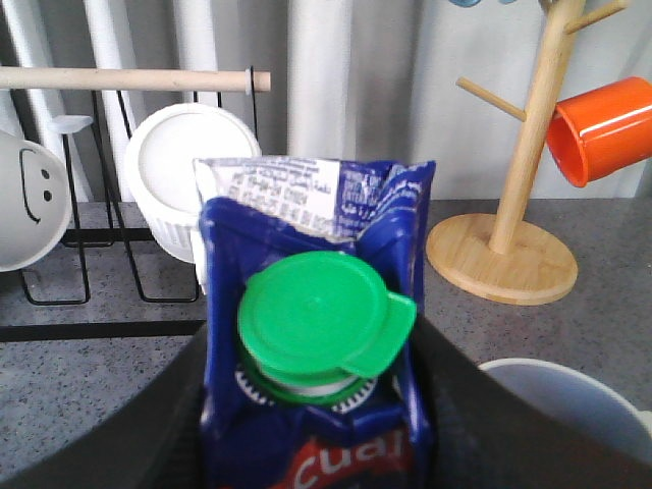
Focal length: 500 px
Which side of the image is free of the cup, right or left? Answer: left
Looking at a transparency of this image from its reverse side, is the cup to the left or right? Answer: left
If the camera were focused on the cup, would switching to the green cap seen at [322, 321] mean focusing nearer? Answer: yes
